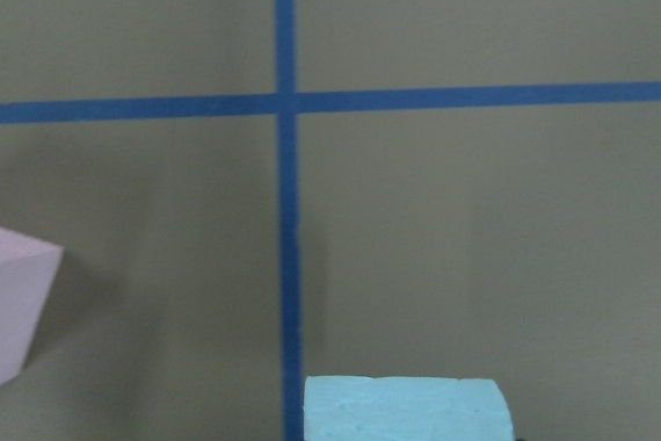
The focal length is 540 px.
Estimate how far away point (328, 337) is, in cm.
25.8
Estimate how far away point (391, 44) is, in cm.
25.3
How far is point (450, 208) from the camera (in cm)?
25.5
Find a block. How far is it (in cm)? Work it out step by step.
Location: (364, 429)
Edge pixels: (305, 414), (509, 414)
Size in pixels = 509 − 305 = 204 px
True size ≈ 6.3 cm
Depth = focal length × true size ÷ size in pixels = 540 × 6.3 ÷ 204 = 16.7 cm
